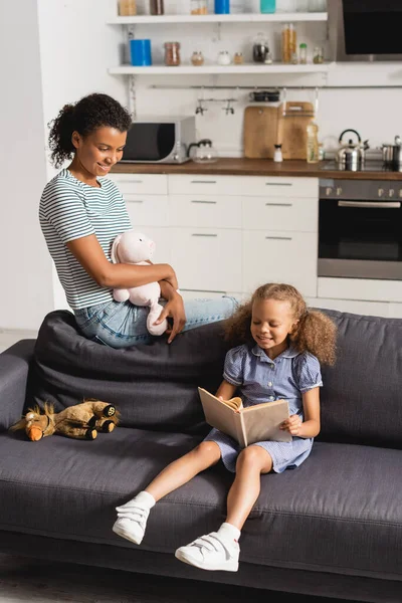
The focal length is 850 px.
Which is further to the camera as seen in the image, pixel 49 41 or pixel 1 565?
pixel 49 41

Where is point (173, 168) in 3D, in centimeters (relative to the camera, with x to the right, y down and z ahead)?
(-16, -79, 505)

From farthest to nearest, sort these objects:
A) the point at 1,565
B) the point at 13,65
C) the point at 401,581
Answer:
1. the point at 13,65
2. the point at 1,565
3. the point at 401,581

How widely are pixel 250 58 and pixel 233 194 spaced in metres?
1.01

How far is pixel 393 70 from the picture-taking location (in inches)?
204

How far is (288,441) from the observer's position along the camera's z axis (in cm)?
247

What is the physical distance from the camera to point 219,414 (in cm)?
248

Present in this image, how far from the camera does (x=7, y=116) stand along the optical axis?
4598 millimetres

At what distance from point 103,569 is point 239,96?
3.59 m

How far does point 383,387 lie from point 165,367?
71 cm

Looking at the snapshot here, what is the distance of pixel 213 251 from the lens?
17.0 ft

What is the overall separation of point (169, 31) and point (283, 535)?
13.3ft

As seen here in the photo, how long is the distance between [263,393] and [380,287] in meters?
2.54

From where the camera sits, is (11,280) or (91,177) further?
(11,280)

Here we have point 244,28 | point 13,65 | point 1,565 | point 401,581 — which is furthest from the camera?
point 244,28

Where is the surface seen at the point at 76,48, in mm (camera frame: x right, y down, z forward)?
(-708, -1442, 4867)

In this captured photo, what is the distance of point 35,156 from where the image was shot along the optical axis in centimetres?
460

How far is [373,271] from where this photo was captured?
4973 mm

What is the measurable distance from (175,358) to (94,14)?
3.03 m

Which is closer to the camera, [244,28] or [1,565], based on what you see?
[1,565]

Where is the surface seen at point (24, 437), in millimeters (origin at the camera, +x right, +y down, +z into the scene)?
(-560, 433, 2711)

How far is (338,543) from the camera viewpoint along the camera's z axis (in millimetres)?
2211

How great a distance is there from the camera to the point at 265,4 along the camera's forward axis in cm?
514
